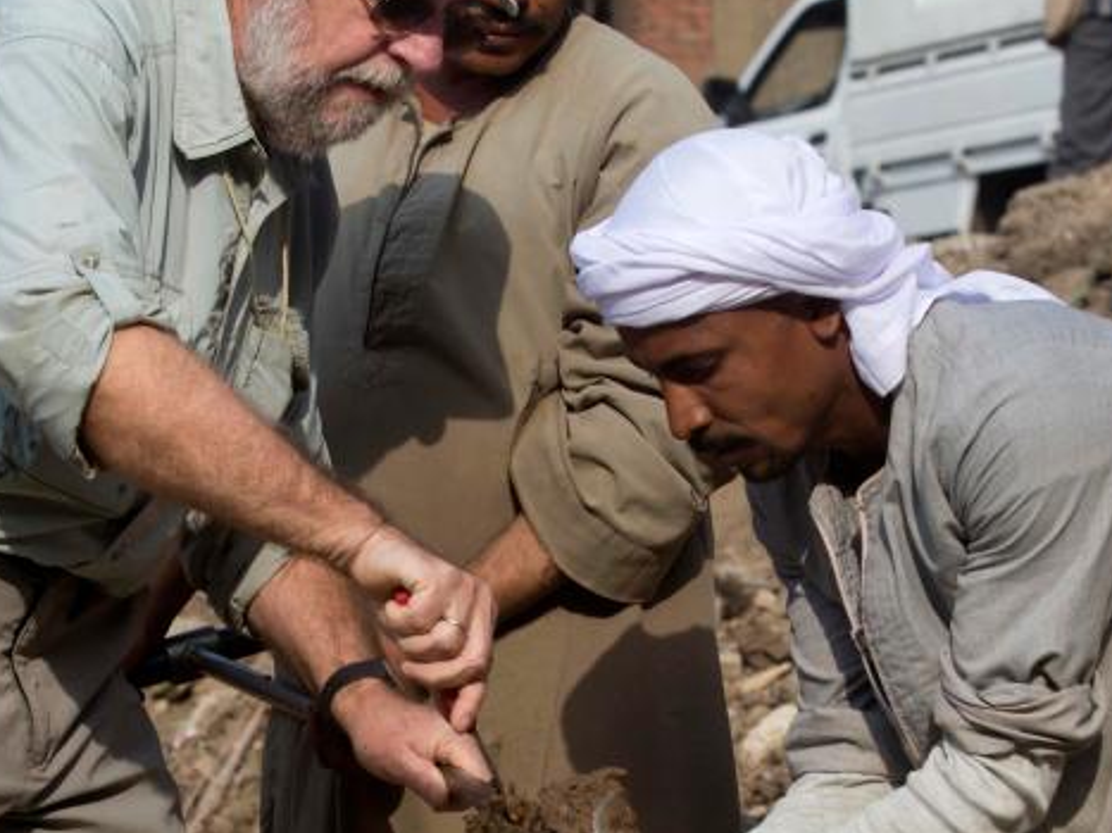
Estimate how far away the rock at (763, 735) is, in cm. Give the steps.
Endpoints: (796, 707), (740, 763)
Actual size ≈ 22.5 cm
Apparent size = sqrt((796 - 740)^2 + (763 - 707)^2) = 79 px
Focal length ≈ 2980 px
Distance = focal length * actual size / apparent size = 2980 * 22.5 / 79 = 848.7 cm
